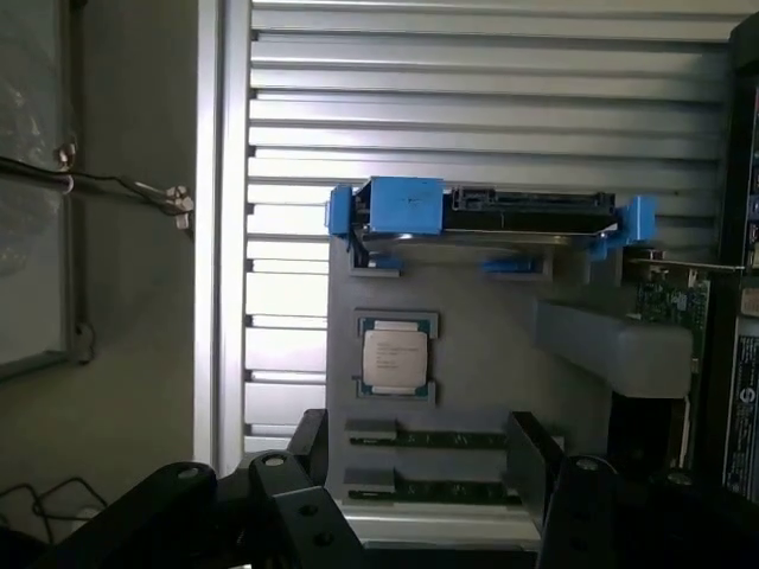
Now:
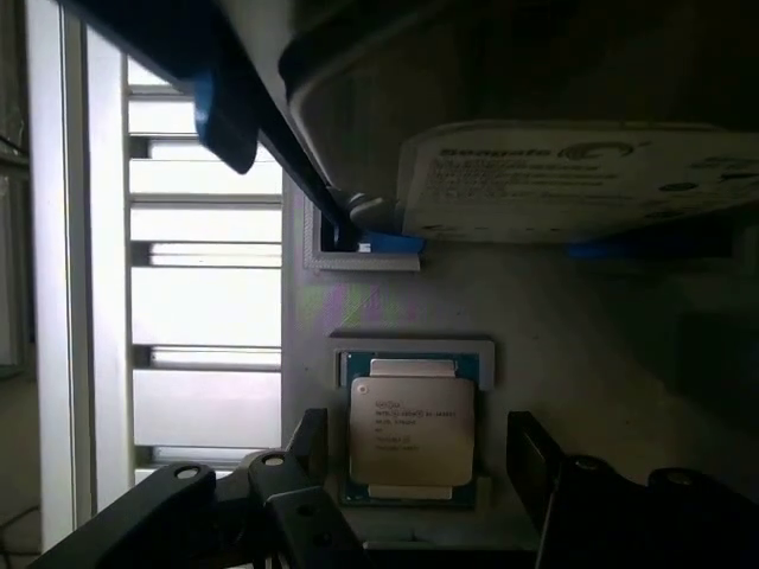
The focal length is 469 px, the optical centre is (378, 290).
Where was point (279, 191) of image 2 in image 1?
[327, 233]
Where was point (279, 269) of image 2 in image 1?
[327, 275]
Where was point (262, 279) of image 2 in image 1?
[317, 279]
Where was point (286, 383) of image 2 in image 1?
[330, 335]
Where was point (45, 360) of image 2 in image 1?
[198, 322]
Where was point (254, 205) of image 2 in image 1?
[314, 240]
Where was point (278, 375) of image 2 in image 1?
[325, 332]
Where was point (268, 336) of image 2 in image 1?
[320, 310]
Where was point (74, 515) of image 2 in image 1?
[211, 407]
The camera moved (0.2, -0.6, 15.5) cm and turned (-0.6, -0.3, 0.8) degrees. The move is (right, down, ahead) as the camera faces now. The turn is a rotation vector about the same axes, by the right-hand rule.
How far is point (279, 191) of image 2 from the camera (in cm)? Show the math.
Match in image 1: (327, 233)
Lens distortion: small
Without the rotation = (327, 233) rotated by (0.6, 0.3, -0.8) degrees = (329, 229)
Disparity in x = 329 - 279 = 50 px
Pixels from centre = 329 - 378 = -49 px
Depth = (focal length * move right - pixels from centre * move ahead) / disparity = (469 * 0.2 - (-49) * 15.5) / 50 = (93.8 - (-759.5)) / 50 = 853.3 / 50 = 17.1 cm
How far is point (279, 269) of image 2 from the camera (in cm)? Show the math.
Match in image 1: (327, 275)
Lens distortion: small
Without the rotation = (327, 275) rotated by (0.6, 0.3, -0.8) degrees = (329, 271)
Disparity in x = 329 - 279 = 50 px
Pixels from centre = 329 - 378 = -49 px
Depth = (focal length * move right - pixels from centre * move ahead) / disparity = (469 * 0.2 - (-49) * 15.5) / 50 = (93.8 - (-759.5)) / 50 = 853.3 / 50 = 17.1 cm
